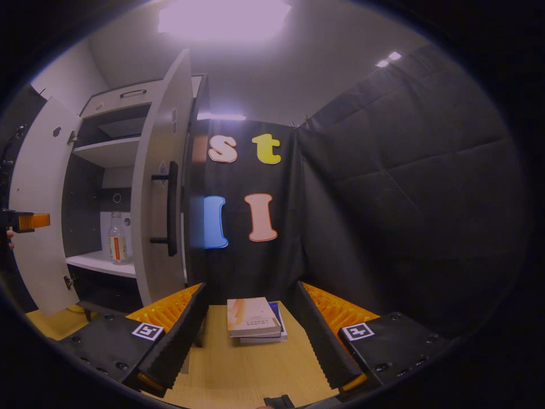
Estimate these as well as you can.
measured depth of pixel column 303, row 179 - 116.3cm.
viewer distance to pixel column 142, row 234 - 18.2cm.
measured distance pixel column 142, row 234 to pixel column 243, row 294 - 89.1cm.
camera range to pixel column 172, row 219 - 21.0cm.
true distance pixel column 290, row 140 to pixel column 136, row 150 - 105.2cm.
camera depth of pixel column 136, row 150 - 52.9cm.
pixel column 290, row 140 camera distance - 127.9cm.
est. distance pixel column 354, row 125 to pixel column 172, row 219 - 96.2cm.
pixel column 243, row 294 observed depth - 89.3cm.
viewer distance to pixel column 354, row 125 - 80.1cm.
